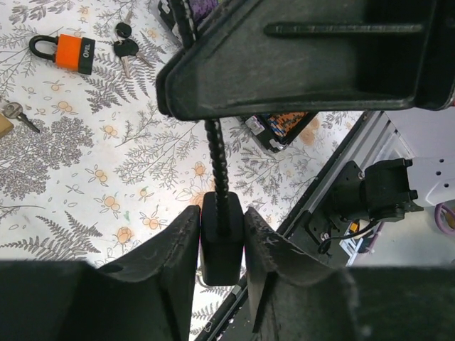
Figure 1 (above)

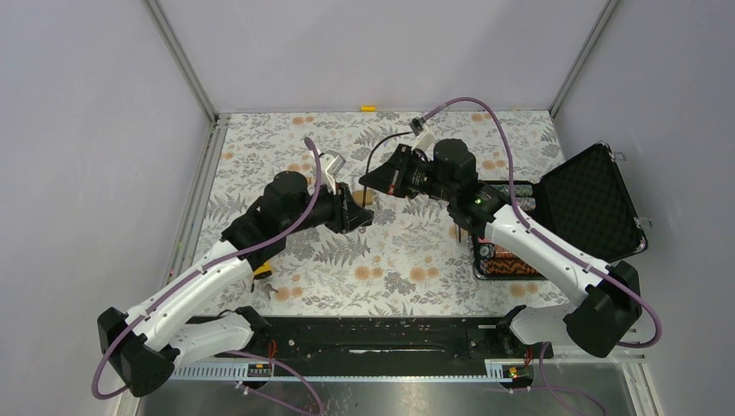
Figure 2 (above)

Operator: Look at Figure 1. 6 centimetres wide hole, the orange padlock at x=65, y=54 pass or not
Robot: Yes
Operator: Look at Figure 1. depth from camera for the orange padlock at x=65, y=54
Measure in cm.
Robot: Looks like 37.3 centimetres.
